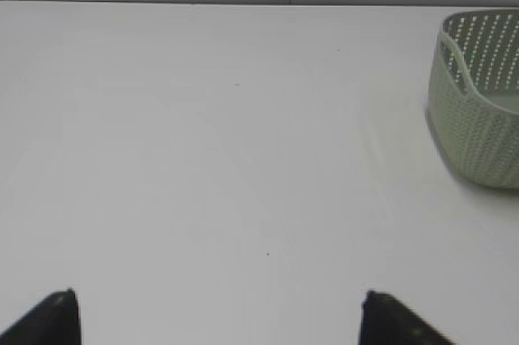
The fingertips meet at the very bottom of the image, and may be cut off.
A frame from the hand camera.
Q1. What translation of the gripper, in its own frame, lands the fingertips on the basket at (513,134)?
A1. 22.5 cm right; 4.2 cm down; 30.0 cm forward

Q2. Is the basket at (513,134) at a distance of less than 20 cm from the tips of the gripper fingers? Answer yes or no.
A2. No

